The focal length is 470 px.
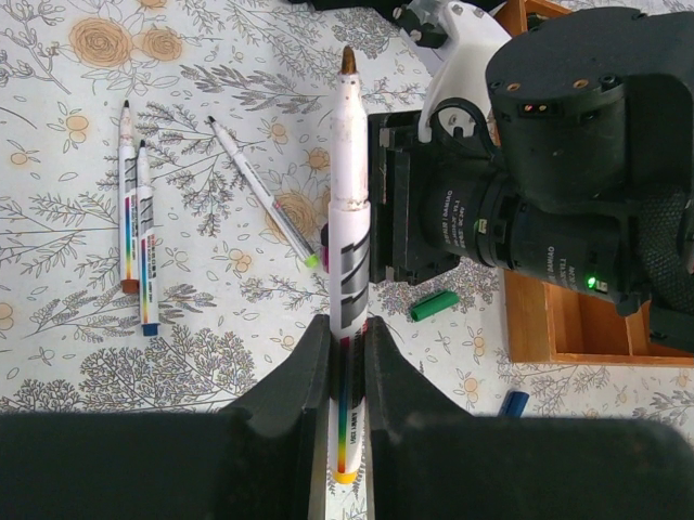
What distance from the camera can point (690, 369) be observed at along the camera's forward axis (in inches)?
18.77

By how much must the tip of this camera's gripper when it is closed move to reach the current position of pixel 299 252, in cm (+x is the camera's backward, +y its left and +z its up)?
(-20.3, 3.6, 2.6)

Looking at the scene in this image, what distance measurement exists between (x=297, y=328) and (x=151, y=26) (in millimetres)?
251

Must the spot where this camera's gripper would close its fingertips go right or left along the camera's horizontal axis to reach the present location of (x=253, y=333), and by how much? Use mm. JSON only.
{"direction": "left", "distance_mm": 66}

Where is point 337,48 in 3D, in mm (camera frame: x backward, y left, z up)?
(-407, 8, 185)

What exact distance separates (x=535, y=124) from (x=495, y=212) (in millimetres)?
72

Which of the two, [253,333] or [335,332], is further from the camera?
[253,333]

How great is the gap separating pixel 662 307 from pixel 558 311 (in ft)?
0.880

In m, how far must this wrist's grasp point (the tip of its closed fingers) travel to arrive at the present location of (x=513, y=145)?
0.090

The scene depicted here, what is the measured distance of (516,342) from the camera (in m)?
0.392

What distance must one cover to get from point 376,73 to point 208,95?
151 millimetres

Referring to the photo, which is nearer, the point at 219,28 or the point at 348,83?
the point at 348,83

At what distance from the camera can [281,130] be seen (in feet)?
1.213

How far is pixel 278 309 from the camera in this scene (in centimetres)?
33.7

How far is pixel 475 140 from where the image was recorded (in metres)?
0.259

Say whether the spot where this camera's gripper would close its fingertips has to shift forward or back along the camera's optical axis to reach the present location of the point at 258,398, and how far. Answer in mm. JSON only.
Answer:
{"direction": "back", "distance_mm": 66}

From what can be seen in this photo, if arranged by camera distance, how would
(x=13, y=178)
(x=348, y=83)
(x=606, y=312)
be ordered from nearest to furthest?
(x=348, y=83) → (x=13, y=178) → (x=606, y=312)

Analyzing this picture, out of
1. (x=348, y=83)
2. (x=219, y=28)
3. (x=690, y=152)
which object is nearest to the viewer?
(x=348, y=83)

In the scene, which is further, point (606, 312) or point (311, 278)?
point (606, 312)

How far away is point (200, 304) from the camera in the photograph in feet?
1.047

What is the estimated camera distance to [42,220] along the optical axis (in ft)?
0.974

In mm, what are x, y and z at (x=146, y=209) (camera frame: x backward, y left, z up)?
(-314, 134, 34)

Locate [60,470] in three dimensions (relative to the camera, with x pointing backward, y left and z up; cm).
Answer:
(-3.1, 1.9, -1.4)

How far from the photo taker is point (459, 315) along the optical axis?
15.37 inches

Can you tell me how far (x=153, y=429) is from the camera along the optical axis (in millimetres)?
33

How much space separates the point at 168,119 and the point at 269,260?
0.411 ft
